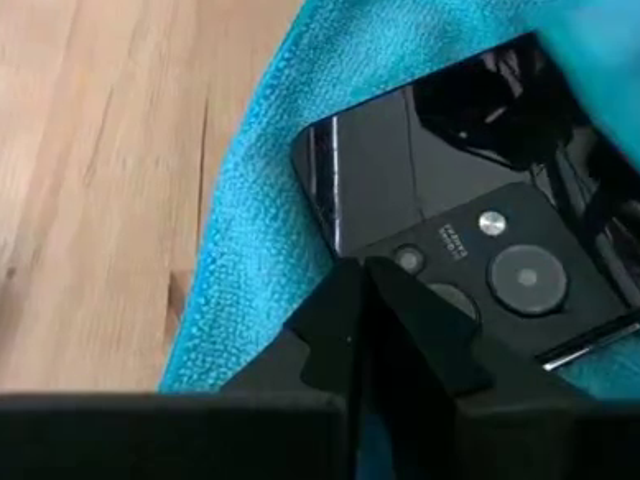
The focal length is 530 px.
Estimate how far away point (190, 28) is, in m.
0.159
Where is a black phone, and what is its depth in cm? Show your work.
Pixel: (468, 181)
Edges: (447, 67), (579, 354)
Size in pixels = √((579 − 447)² + (354 − 67)²) = 316 px
True size ≈ 6.5 cm
Distance from the camera = focal length × true size / size in pixels = 530 × 6.5 / 316 = 10.9 cm
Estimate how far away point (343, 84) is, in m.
0.122
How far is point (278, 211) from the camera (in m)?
0.111
